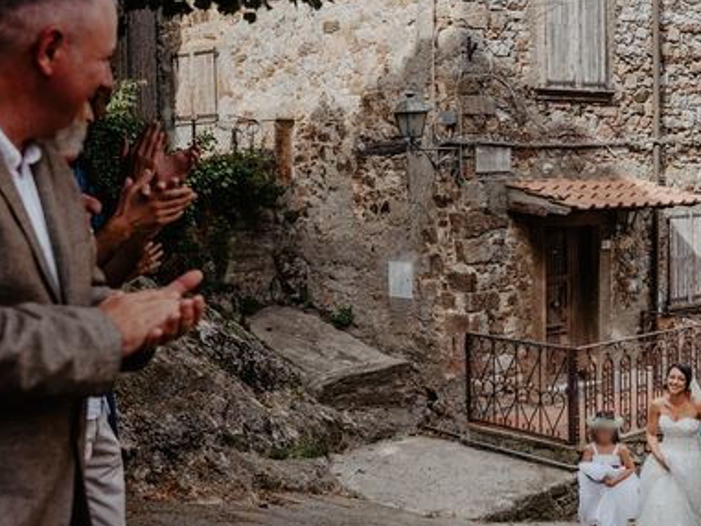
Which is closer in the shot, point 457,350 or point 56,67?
point 56,67

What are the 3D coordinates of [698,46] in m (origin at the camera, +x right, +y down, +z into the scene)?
(4.64, -2.88, 16.87)

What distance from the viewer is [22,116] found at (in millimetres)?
2167

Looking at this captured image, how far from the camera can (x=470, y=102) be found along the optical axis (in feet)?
47.0

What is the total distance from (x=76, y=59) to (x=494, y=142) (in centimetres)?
1254

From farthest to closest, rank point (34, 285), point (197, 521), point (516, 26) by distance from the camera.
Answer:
point (516, 26) → point (197, 521) → point (34, 285)

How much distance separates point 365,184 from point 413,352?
2111 millimetres

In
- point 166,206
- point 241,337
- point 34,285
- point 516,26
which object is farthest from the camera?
point 516,26

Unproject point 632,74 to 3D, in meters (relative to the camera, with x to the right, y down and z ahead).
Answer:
(3.61, -2.42, 16.21)

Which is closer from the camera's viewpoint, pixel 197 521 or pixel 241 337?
pixel 197 521

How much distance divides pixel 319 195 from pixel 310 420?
180 inches

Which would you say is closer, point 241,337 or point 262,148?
point 241,337

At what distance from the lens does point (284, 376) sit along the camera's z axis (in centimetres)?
1233

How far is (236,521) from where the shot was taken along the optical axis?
26.7 feet

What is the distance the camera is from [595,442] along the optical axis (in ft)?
32.8

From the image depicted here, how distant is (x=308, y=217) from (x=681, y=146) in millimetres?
5173

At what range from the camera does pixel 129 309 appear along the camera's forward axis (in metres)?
2.09

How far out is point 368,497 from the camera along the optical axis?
11.3 metres

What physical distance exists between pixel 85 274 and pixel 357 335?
13.1 meters

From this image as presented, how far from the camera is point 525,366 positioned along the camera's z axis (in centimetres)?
1451

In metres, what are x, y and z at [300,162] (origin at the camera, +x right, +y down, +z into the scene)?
(-0.63, -1.26, 16.07)

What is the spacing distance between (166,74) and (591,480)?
976 centimetres

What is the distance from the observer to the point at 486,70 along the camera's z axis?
14475 mm
